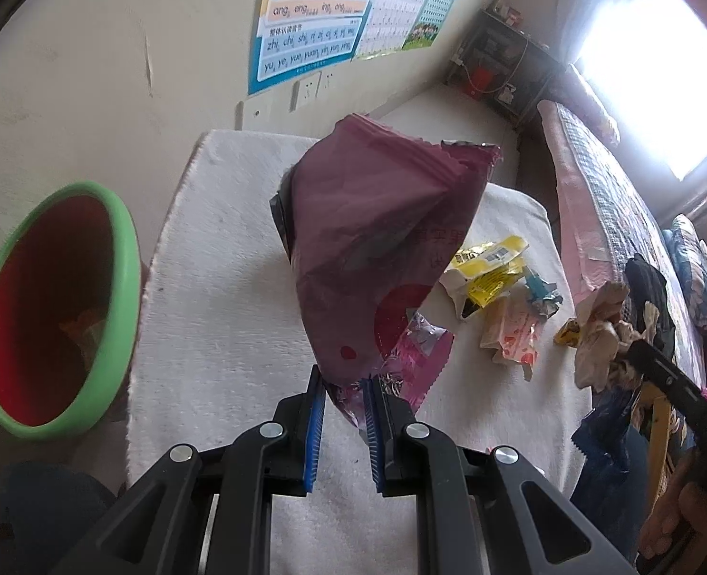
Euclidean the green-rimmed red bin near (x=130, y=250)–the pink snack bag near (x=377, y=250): 20 centimetres
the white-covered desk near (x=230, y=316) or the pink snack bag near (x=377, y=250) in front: the pink snack bag
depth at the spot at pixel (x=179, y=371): 18 centimetres
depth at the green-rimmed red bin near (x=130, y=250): 17 centimetres
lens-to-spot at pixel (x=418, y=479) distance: 6 centimetres
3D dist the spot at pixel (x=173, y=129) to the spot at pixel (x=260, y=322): 35 centimetres
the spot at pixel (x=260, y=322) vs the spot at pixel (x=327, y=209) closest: the spot at pixel (x=327, y=209)
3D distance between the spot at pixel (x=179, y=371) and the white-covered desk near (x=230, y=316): 6 centimetres
